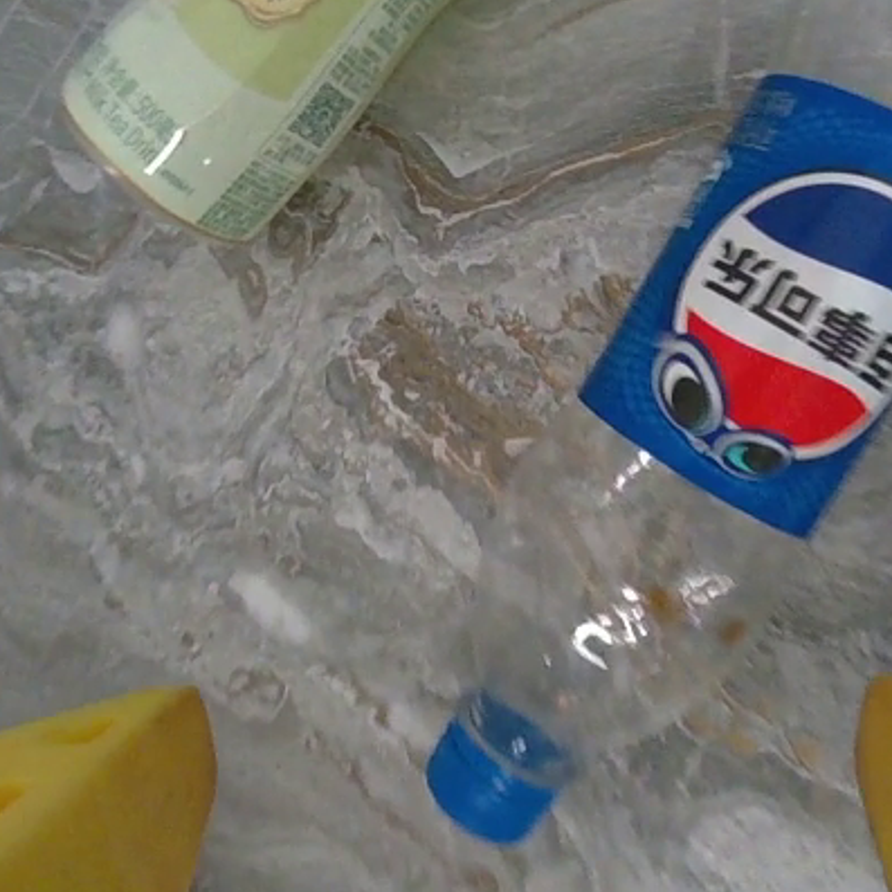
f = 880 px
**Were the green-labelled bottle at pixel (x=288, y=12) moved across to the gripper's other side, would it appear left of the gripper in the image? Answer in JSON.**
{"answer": "no"}

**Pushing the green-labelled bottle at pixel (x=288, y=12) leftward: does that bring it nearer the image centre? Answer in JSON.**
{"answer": "no"}

